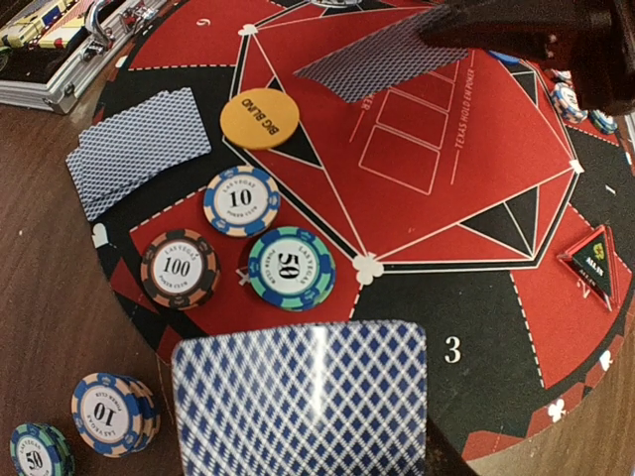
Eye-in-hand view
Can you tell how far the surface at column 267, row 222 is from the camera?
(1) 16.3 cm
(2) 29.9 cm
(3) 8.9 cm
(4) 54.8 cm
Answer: 1
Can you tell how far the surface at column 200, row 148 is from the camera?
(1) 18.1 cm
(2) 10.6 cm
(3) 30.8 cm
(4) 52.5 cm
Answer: 1
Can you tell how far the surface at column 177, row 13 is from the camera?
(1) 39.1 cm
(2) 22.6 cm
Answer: 2
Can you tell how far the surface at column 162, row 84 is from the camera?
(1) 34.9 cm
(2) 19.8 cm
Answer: 2
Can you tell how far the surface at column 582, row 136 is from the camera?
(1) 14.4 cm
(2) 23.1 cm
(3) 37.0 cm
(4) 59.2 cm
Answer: 2
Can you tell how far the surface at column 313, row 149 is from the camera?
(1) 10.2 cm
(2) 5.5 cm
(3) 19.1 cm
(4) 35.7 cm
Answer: 3
